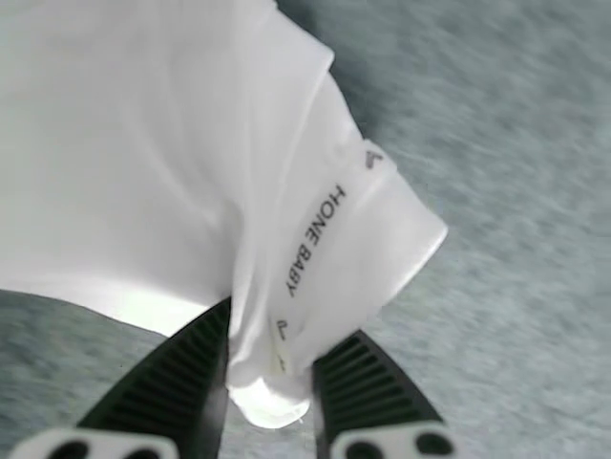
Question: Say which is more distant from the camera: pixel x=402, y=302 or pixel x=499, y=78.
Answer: Pixel x=402, y=302

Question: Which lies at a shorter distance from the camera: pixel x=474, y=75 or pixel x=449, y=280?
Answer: Pixel x=474, y=75

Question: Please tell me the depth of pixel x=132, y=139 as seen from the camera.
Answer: 124mm

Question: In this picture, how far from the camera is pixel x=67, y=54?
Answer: 112mm

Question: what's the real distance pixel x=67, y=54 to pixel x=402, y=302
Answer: 125mm

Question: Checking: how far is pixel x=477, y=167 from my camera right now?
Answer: 129mm

